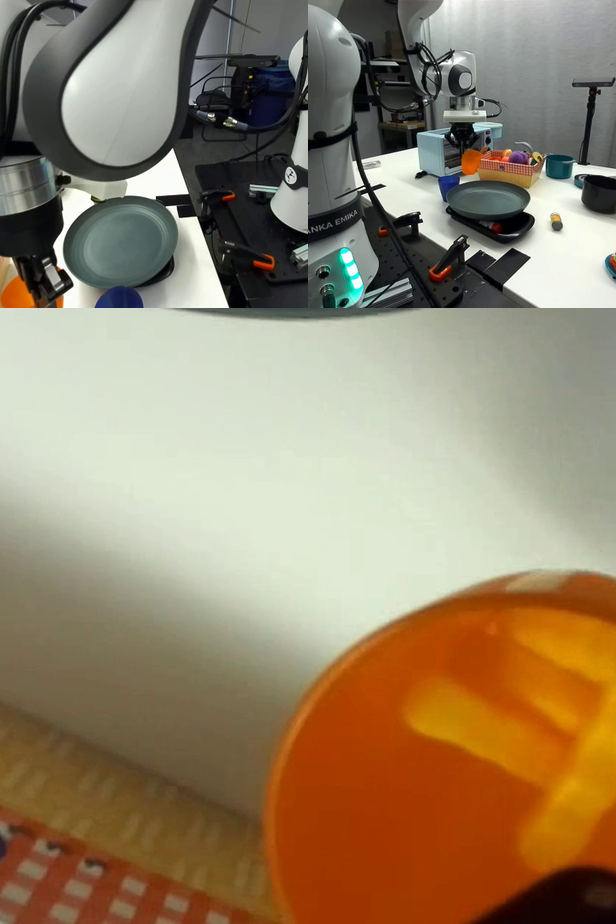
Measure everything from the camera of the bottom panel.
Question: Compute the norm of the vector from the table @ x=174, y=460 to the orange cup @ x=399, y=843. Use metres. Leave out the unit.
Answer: 0.134

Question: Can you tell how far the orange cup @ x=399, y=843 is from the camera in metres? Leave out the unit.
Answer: 0.192

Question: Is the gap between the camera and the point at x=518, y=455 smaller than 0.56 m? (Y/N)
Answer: Y

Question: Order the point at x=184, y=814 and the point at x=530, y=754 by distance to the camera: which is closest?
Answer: point at x=530, y=754

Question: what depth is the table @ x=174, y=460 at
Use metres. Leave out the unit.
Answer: 0.288

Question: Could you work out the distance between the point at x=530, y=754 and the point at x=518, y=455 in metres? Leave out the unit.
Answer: 0.102

